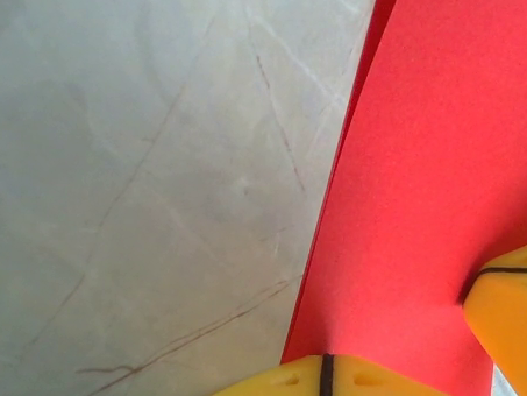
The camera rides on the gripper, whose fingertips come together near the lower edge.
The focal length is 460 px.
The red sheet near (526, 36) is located 7.9 cm from the end effector's fingertips.
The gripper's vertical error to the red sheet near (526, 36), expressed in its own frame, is 6.3 cm up.
